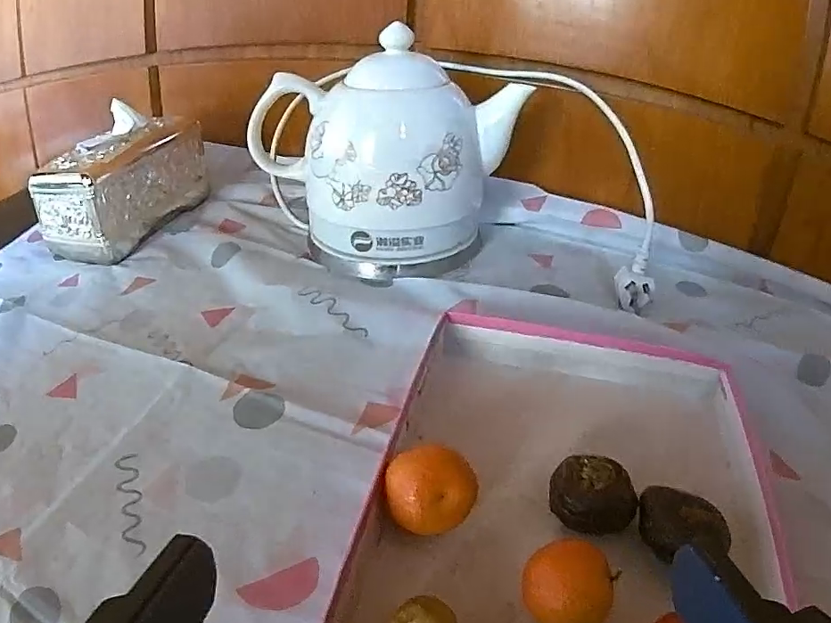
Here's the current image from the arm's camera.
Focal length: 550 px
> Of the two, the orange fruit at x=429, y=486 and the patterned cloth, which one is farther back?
the patterned cloth
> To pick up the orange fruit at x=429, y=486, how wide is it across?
approx. 1.5 inches
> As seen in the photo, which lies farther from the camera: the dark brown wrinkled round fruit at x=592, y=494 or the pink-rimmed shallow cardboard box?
the pink-rimmed shallow cardboard box
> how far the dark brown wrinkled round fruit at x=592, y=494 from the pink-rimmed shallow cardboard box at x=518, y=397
approx. 3.7 inches
